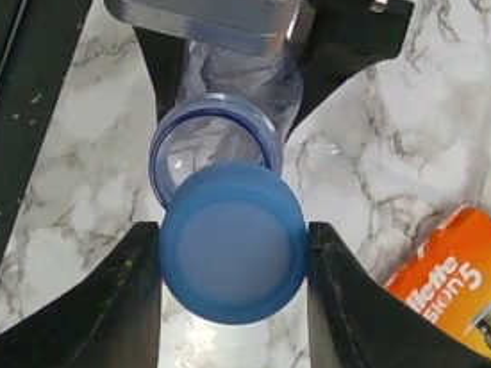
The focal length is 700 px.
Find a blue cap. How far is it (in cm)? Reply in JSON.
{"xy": [234, 231], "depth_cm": 14.1}
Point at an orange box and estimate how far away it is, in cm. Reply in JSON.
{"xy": [472, 281], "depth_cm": 43.2}
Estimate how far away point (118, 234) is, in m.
0.420
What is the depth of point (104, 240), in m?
0.419
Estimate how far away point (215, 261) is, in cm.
14.2
